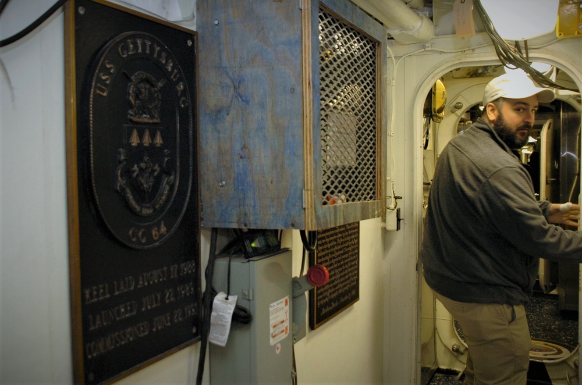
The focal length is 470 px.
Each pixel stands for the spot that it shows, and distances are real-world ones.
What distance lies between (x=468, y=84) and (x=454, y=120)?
0.31 meters

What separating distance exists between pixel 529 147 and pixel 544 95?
5858mm

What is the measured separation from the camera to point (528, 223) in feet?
6.43

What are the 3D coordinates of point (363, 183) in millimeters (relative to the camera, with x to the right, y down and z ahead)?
(265, -33, 1717)

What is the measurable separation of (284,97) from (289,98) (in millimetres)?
17

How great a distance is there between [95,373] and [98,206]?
41 centimetres

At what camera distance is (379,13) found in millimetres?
2307

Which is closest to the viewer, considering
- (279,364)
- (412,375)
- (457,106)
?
(279,364)

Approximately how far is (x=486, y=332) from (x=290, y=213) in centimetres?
133

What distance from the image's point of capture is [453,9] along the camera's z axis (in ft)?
9.18

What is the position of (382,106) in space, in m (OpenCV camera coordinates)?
(0.35, -0.34, 1.82)

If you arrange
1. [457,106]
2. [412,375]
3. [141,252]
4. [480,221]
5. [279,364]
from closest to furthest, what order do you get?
[141,252] → [279,364] → [480,221] → [412,375] → [457,106]

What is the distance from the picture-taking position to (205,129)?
1.47 m

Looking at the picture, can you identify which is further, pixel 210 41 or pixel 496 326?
pixel 496 326

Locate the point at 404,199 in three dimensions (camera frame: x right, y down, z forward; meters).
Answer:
(0.74, 0.05, 3.07)

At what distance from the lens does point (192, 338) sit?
147 cm

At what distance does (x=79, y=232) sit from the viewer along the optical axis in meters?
1.09

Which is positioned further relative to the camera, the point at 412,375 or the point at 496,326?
the point at 412,375

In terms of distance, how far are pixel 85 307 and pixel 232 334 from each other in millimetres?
537

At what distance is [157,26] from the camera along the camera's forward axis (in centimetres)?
131

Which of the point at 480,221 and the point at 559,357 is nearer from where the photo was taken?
the point at 480,221

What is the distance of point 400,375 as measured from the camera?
10.2 ft

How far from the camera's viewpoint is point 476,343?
2213 mm
